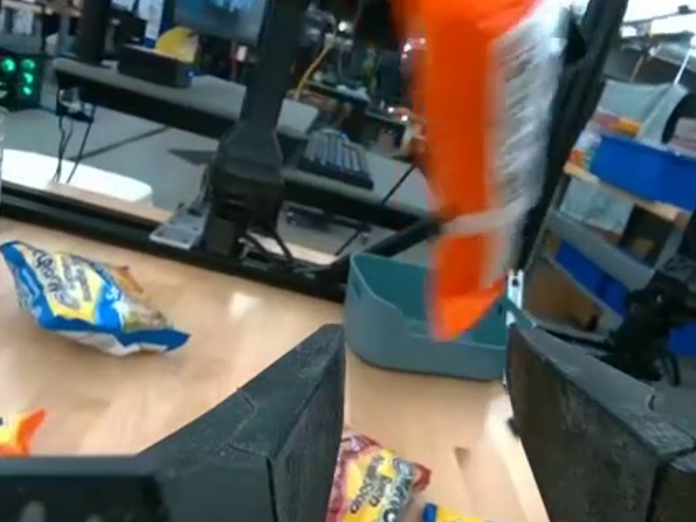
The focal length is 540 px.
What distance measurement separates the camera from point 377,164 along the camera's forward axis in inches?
50.61

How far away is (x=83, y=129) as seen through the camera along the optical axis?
1.137 m

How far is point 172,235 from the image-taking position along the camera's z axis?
0.680 metres

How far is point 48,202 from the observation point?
0.682m

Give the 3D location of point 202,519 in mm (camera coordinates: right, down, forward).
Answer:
(-11, 20, 42)

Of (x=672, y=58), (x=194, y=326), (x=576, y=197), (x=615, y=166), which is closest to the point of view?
(x=194, y=326)

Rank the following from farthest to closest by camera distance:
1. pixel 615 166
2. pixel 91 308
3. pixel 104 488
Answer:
pixel 615 166
pixel 91 308
pixel 104 488

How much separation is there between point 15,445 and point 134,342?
148 mm

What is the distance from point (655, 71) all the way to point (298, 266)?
4802mm

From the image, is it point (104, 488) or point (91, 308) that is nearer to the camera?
point (104, 488)

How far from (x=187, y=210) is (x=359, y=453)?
0.526m

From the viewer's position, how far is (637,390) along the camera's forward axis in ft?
0.235

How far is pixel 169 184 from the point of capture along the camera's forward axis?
3485 mm

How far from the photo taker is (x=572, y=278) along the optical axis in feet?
9.877

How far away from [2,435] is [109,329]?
12.7cm

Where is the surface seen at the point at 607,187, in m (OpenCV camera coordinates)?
(1.339, -0.379, 2.682)

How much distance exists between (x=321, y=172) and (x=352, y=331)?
54.3 centimetres

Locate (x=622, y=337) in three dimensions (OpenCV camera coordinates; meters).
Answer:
(0.399, 0.112, 0.754)

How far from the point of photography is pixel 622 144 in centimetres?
260.0

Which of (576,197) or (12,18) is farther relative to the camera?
(12,18)

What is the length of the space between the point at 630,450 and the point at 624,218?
374.4 centimetres

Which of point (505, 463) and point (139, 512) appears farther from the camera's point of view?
point (505, 463)

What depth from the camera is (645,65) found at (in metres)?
4.396
